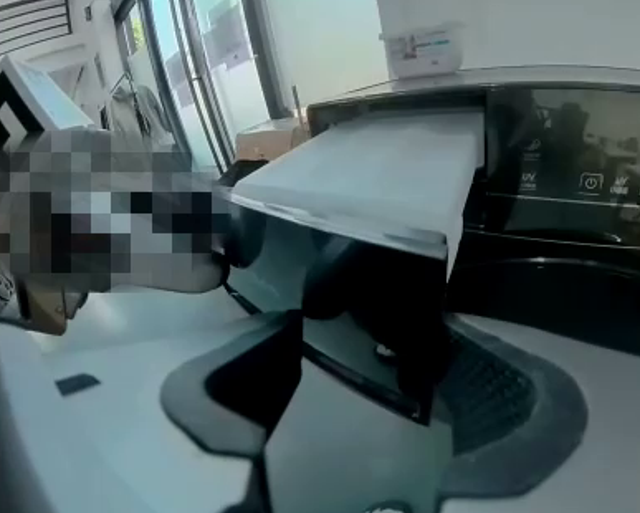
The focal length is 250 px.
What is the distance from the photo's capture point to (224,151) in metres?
2.112

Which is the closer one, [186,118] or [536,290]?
[536,290]

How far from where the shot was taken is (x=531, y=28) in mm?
401

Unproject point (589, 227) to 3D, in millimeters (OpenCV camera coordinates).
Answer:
(219, -10, 133)

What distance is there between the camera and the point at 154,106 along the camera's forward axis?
7.244ft

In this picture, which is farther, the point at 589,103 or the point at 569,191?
the point at 569,191

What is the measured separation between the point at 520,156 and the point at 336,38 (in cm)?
137.9

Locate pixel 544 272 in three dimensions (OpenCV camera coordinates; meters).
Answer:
(0.185, 0.024, 0.161)

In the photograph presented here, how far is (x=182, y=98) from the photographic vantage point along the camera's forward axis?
2.066 m

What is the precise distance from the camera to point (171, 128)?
238.8cm

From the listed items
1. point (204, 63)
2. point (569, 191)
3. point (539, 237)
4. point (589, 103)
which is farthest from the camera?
point (204, 63)

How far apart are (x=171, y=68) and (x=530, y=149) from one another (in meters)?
2.982

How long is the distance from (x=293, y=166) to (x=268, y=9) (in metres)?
1.742

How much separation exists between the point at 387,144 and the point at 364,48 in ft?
4.186

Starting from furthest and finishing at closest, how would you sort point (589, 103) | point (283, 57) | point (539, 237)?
point (283, 57), point (539, 237), point (589, 103)

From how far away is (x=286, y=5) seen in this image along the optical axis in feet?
3.338

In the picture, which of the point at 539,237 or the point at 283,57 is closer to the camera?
the point at 539,237

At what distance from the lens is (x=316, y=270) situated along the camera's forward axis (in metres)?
0.102

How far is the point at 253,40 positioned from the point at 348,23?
70.2 centimetres

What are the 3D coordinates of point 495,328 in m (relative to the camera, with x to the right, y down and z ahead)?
(0.054, 0.026, 0.069)

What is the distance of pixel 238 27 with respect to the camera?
1.276 metres

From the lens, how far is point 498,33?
0.478 metres

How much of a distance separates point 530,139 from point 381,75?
47.97 inches
